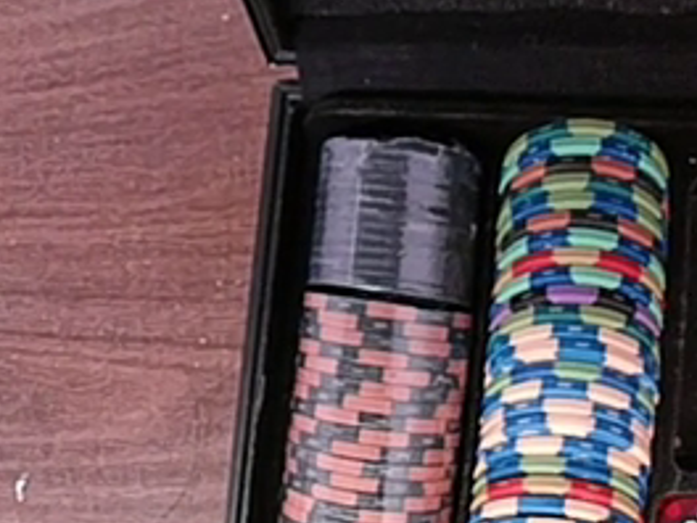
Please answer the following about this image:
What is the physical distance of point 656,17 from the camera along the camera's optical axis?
0.614 feet

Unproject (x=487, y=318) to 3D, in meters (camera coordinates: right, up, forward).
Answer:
(0.031, -0.013, 0.201)

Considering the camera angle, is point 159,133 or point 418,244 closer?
point 418,244

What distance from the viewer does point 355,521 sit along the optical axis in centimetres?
18.6

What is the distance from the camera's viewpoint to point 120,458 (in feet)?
0.81

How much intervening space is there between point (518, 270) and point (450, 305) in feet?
0.06

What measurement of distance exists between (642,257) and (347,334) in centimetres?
6.5

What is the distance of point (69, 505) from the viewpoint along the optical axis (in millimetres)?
250

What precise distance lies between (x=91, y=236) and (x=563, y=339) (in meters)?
0.14

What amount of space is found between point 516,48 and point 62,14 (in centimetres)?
15.2

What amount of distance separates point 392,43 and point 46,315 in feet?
0.44

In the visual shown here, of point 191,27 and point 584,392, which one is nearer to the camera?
point 584,392

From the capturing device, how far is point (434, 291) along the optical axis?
0.19 metres

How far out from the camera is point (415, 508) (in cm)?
18.9

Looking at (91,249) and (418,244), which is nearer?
(418,244)

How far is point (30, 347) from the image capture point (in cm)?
25.8

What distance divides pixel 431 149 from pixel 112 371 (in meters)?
0.12

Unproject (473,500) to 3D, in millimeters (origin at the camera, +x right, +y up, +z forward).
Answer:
(28, -54, 196)

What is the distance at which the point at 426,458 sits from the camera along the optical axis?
0.19 metres

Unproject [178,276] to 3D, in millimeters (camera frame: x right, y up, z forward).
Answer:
(-48, -4, 249)

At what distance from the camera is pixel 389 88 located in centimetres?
20.1
